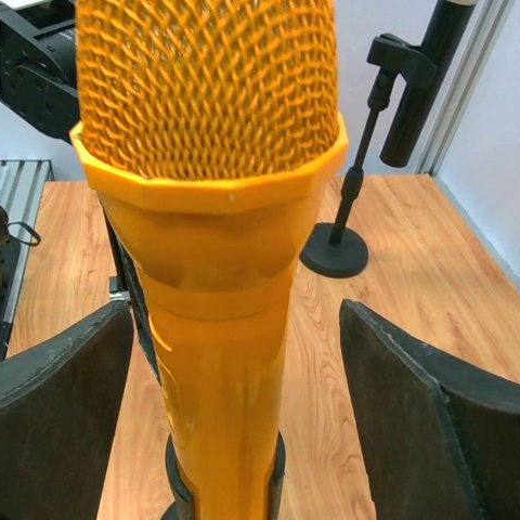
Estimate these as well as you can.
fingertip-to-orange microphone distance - 86 millimetres
